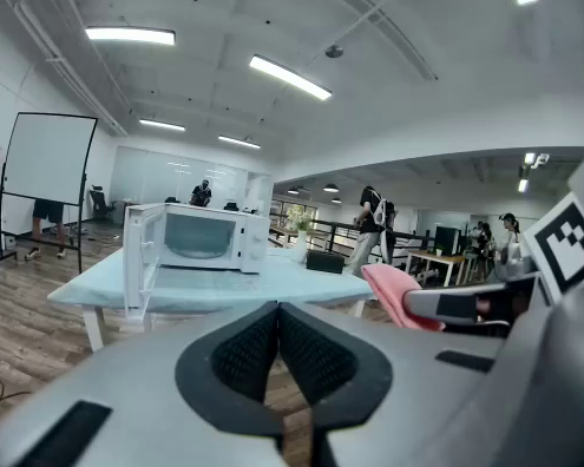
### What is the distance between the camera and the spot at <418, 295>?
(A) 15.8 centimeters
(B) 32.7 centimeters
A

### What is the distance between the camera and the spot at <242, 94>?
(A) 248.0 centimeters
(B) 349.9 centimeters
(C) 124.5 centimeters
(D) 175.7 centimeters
B

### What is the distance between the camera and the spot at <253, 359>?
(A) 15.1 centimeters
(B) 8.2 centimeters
B

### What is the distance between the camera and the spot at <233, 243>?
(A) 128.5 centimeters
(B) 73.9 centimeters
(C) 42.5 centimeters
B

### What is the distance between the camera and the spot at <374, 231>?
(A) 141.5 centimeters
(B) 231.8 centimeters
B

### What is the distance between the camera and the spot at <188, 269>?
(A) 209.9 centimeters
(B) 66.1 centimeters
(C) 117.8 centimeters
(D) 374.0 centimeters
B

